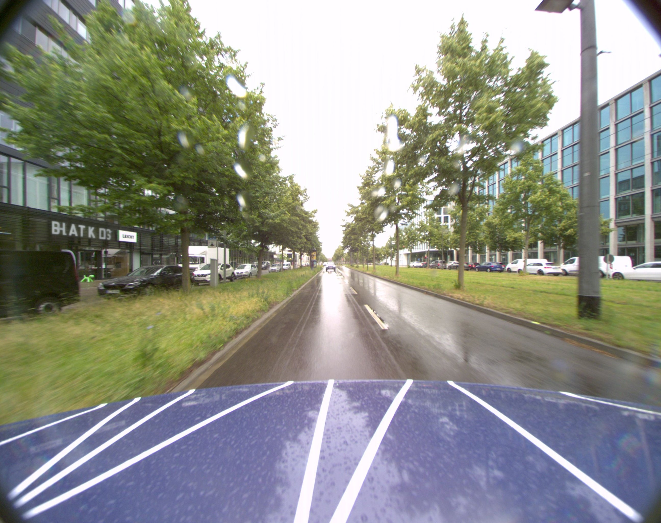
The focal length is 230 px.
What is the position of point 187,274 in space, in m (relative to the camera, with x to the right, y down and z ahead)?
(-6.18, 0.45, 9.94)

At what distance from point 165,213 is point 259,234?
12.8 meters

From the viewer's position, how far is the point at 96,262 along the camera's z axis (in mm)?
19454

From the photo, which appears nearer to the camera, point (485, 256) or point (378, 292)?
point (378, 292)

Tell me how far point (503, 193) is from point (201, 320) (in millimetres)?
24480

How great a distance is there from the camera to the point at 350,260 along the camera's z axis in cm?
6974

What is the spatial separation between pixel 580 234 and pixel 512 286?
836 cm

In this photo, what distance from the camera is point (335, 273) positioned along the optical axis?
44.6 m

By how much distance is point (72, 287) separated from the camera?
7.01 meters

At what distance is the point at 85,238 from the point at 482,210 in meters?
38.4

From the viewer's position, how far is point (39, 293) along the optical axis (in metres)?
6.27

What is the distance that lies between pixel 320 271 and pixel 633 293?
33284 millimetres

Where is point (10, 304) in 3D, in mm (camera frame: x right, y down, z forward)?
(-7830, 984, 5661)

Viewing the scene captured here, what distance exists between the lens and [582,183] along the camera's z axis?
4860 millimetres

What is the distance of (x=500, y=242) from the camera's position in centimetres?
3962

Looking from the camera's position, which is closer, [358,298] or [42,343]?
[42,343]

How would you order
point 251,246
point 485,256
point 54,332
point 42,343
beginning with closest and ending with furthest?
point 42,343 → point 54,332 → point 251,246 → point 485,256

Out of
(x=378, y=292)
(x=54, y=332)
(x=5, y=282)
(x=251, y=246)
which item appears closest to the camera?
(x=54, y=332)

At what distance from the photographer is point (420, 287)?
1143 centimetres

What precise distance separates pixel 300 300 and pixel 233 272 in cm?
1156

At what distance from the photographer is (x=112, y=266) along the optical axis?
22.5m

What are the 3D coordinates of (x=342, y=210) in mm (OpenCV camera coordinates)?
(967, -5066, 22053)

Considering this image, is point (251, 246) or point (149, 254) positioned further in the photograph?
point (149, 254)
